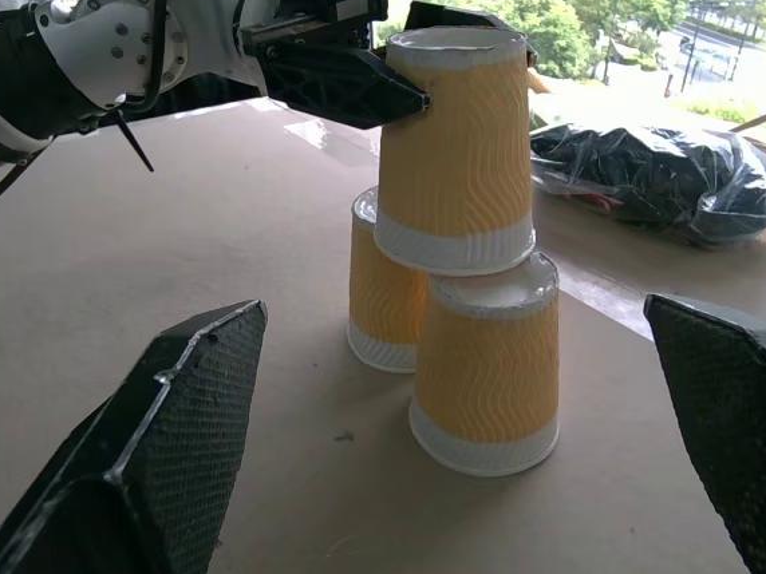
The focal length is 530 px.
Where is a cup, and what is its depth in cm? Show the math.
Location: (485, 400)
Edges: (484, 277), (484, 475)
Size in the image = 475 - 277 = 198 px
True size: about 8.7 cm
Depth = focal length * true size / size in the image = 530 * 8.7 / 198 = 23.3 cm
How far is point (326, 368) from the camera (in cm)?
29.0
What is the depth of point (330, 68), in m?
0.204
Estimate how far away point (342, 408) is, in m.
0.265
